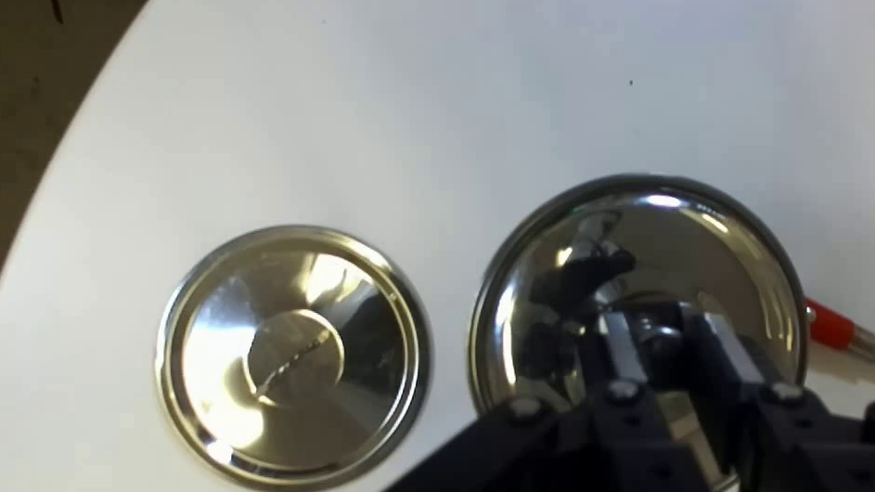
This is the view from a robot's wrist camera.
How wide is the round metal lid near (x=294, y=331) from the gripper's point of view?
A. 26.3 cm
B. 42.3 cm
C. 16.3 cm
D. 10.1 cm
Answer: D. 10.1 cm
